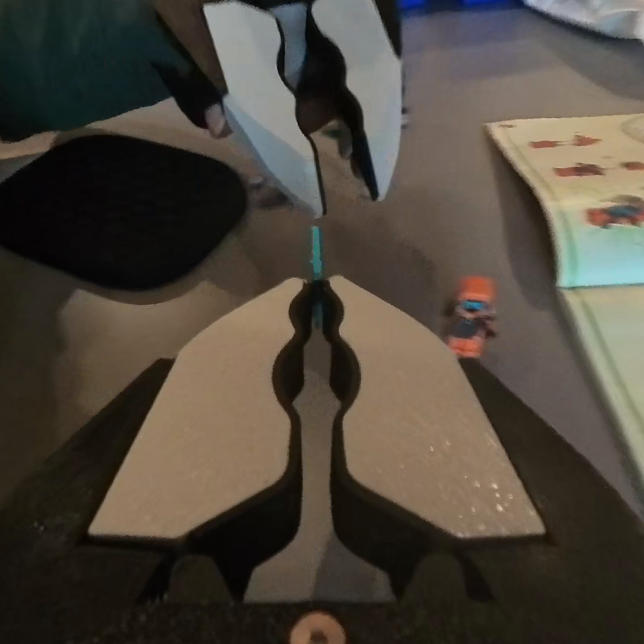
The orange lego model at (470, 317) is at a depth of 0.21m.
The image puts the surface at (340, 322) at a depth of 0.11m.
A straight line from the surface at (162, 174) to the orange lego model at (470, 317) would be 0.24m long.
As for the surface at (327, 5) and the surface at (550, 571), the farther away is the surface at (327, 5).
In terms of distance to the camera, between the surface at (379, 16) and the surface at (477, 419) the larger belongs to the surface at (379, 16).
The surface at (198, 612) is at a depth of 0.05m.
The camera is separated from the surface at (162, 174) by 0.34m.
